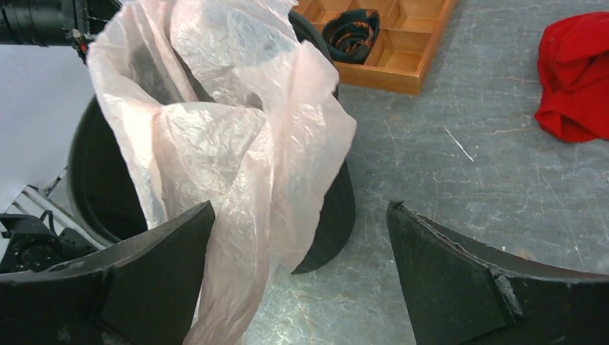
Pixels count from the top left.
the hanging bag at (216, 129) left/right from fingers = 1.8 inches to the left
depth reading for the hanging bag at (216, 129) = 6.5 inches
